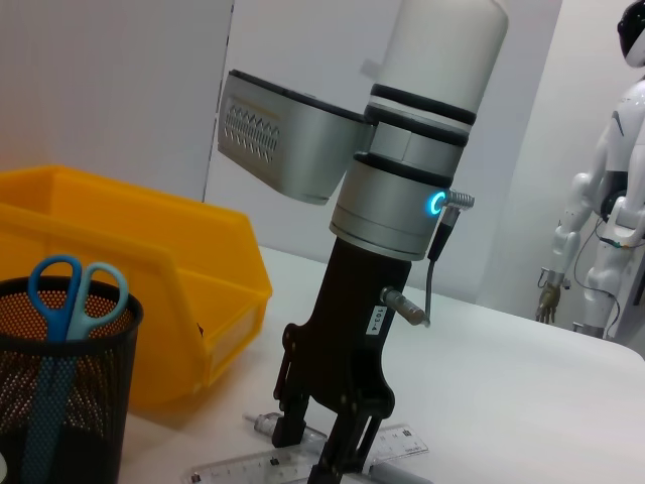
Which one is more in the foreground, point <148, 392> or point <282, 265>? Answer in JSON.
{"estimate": "point <148, 392>"}
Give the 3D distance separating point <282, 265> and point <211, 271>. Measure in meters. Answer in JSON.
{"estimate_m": 0.278}
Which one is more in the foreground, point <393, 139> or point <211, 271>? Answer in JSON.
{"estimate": "point <393, 139>"}
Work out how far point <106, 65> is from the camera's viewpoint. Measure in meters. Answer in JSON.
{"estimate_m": 0.575}
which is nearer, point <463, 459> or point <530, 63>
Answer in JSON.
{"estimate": "point <463, 459>"}
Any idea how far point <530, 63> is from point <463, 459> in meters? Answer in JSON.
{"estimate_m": 0.493}
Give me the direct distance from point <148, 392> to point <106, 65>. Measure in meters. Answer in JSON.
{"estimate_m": 0.321}
